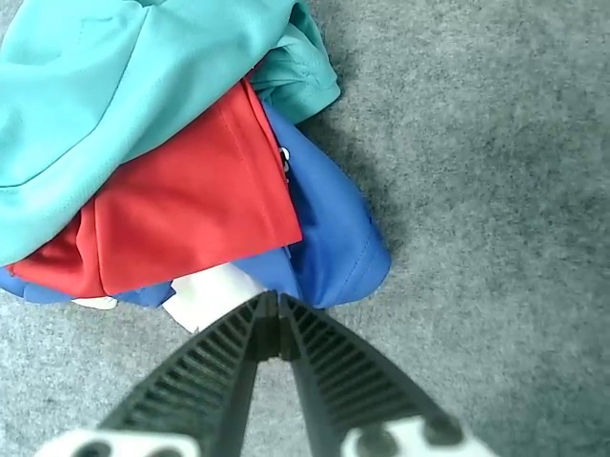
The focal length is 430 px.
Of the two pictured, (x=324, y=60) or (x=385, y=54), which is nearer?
(x=324, y=60)

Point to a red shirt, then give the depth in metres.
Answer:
[182, 210], 0.211 metres

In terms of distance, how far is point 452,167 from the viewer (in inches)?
10.38

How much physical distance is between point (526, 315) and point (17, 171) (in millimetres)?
277

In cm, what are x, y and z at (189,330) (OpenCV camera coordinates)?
(-8.0, 7.1, 30.1)

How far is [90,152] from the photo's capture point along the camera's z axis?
19.1cm

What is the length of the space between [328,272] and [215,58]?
0.128 m

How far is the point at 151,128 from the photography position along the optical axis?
7.79 inches

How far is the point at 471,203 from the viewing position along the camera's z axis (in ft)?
0.856

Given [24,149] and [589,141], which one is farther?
[589,141]

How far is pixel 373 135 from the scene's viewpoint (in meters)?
0.275

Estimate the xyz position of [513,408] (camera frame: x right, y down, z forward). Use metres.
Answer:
(0.121, 0.104, 0.250)

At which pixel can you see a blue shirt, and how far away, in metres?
(334, 239), 0.242 metres

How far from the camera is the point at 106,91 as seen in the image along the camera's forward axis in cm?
19.5

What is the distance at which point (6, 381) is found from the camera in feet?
1.100

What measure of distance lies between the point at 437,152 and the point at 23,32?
24.3cm

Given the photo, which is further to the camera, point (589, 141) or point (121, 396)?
point (121, 396)

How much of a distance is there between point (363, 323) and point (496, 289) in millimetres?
81

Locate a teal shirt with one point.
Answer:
[115,86]

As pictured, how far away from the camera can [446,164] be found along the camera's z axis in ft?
0.868
